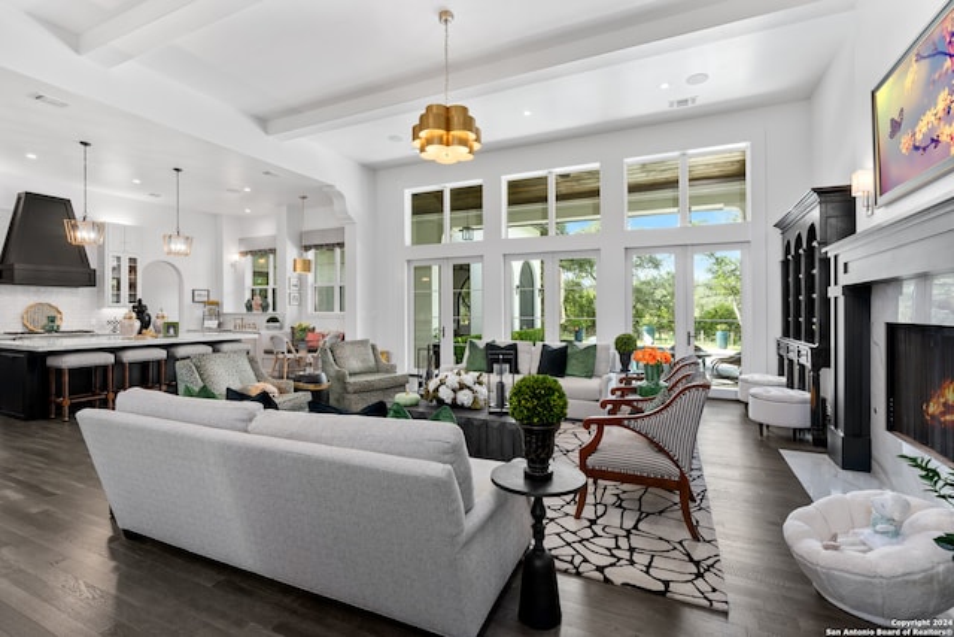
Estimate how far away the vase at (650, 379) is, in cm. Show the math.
Edge pixels: (651, 364), (649, 396)
Real size: about 28.3 cm
Size in pixels = sqrt((651 - 649)^2 + (396 - 364)^2) = 32 px
Focal length: about 490 px
Distance from the camera = focal length * real size / size in pixels = 490 * 28.3 / 32 = 433.3 cm
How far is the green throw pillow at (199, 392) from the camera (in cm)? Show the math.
Edge pixels: (182, 393), (217, 397)
Real size: about 21.3 cm
Size in pixels = sqrt((217 - 182)^2 + (397 - 393)^2) = 35 px
Distance from the camera = focal length * real size / size in pixels = 490 * 21.3 / 35 = 298.2 cm
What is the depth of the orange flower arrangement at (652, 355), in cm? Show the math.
Edge pixels: (633, 355), (672, 355)
Real size: about 33.5 cm
Size in pixels = 672 - 633 = 39 px
Distance from the camera = focal length * real size / size in pixels = 490 * 33.5 / 39 = 420.9 cm
